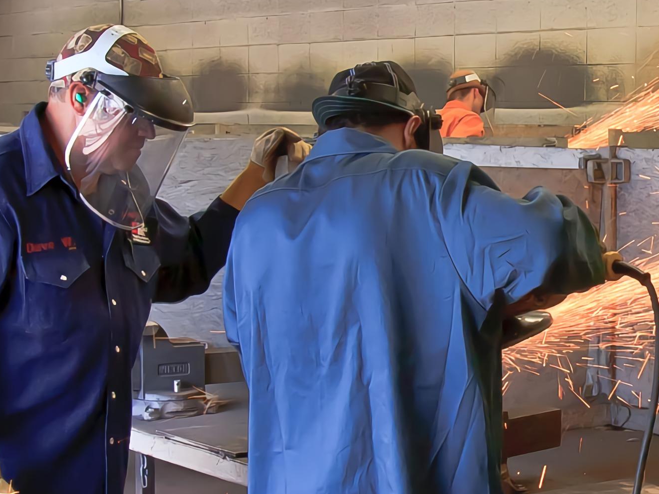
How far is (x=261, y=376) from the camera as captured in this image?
5.45 feet

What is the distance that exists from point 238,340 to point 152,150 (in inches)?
17.5

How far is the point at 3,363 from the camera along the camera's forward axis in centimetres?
189

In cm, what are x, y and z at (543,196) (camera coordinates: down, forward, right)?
(-7, 146, 28)

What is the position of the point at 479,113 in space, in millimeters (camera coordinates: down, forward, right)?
(-683, 5820, 773)

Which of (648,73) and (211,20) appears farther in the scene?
(211,20)

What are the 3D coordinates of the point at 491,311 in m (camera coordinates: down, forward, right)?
(0.09, 1.51, 0.22)

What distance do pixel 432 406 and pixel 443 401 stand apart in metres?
0.02

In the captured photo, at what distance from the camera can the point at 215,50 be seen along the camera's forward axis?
988 cm

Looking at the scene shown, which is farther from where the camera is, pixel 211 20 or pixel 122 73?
pixel 211 20

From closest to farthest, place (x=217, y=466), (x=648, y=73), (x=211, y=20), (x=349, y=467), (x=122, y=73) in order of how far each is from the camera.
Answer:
(x=349, y=467) < (x=122, y=73) < (x=217, y=466) < (x=648, y=73) < (x=211, y=20)

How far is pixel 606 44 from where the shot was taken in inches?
287

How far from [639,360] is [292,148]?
1.72 meters

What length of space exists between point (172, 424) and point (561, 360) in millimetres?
1406

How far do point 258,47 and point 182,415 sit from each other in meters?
7.12

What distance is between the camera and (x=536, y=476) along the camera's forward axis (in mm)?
2321

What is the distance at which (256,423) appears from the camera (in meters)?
1.66

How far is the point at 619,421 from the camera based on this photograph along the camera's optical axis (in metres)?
3.54

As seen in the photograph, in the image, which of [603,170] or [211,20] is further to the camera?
[211,20]

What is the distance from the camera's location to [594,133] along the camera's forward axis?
5954mm

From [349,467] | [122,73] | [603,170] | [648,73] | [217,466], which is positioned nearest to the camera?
[349,467]

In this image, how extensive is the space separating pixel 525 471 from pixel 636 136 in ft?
8.03

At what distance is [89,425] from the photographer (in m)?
1.95
